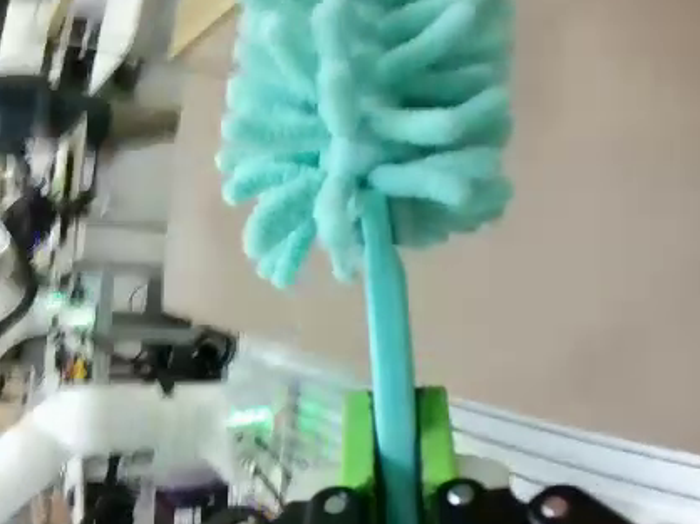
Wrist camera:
I'd like to know which is nearer the camera: the surface at (61, 352) or the surface at (407, 409).
Answer:
The surface at (407, 409).
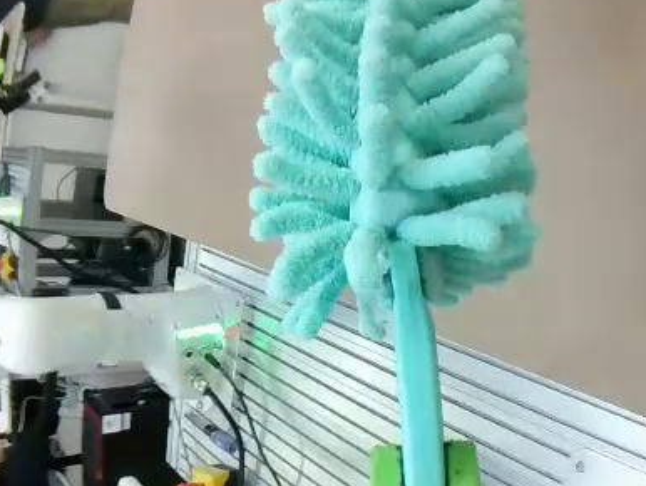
I'd like to know which is nearer the camera: the surface at (236, 81) or the surface at (173, 170).
Answer:
The surface at (236, 81).
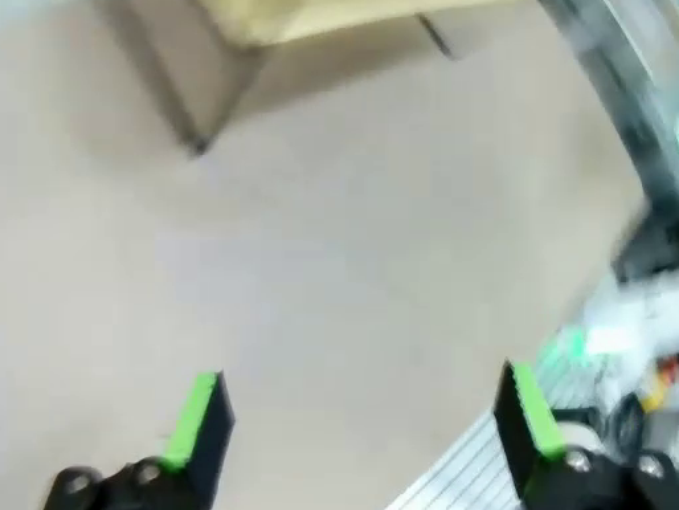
I'd like to know which is nearer the camera: the surface at (508, 243) or the surface at (65, 89).
Answer:
The surface at (65, 89).
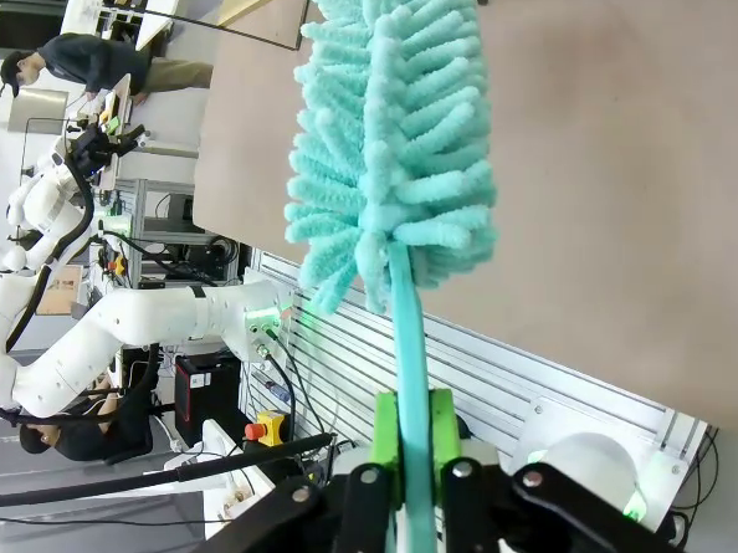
I'd like to know which is nearer the camera: the surface at (346, 66) or the surface at (96, 78).
Answer:
The surface at (346, 66).
